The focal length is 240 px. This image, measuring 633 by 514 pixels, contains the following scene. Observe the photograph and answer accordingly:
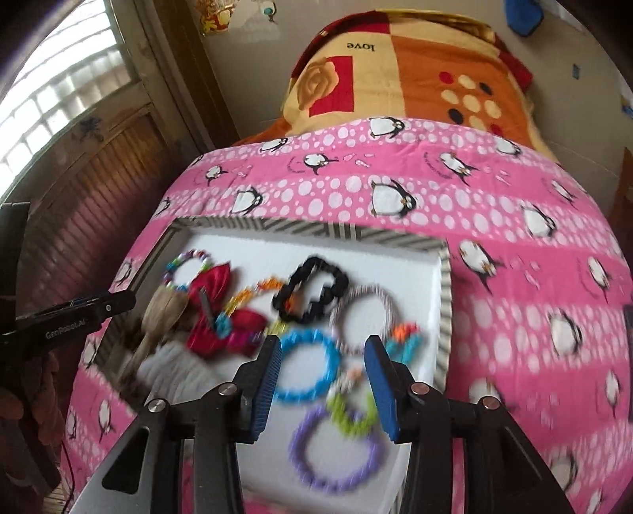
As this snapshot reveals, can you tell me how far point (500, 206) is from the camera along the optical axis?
0.220 meters

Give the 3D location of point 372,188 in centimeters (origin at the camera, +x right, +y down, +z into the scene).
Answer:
(6.4, -10.8, 26.7)

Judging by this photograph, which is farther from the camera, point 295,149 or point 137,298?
point 295,149

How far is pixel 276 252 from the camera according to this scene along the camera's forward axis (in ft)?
0.833

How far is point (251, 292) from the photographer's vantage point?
9.06 inches

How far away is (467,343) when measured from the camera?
16.9 centimetres

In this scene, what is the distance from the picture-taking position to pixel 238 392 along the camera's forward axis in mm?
76

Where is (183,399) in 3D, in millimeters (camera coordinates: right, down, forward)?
(-104, 91, 150)

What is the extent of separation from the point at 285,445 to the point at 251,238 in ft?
0.710

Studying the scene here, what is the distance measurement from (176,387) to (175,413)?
118mm

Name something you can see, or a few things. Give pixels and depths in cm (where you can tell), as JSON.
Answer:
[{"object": "blue bracelet", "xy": [307, 366]}, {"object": "tray", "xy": [446, 316], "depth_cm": 15.4}]

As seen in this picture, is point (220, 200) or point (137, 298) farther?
point (220, 200)

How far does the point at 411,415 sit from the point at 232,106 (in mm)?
827

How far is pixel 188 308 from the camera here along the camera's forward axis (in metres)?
0.224

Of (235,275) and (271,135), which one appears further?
(271,135)

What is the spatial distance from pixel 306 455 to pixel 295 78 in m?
0.624

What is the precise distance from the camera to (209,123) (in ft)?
1.798

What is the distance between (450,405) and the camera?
0.067 metres
